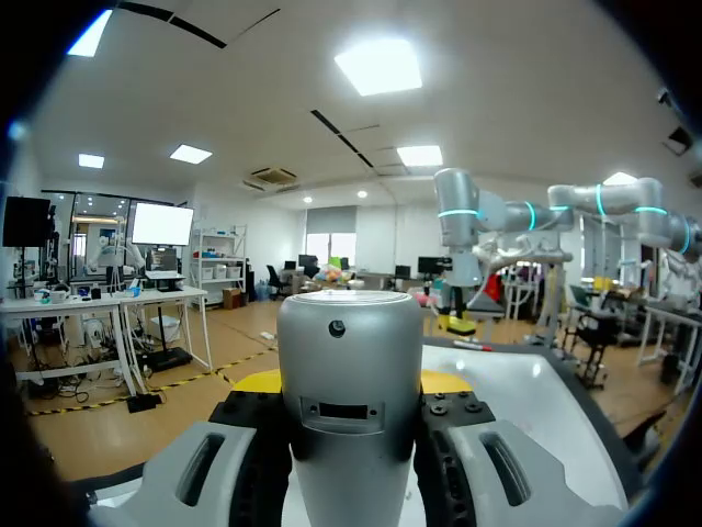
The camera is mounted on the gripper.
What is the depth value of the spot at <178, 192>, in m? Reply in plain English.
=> Somewhere near 4.06 m.
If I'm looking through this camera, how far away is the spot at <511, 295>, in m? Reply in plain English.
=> Maybe 3.95 m.
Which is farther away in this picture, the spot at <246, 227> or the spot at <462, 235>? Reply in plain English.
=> Probably the spot at <246, 227>.
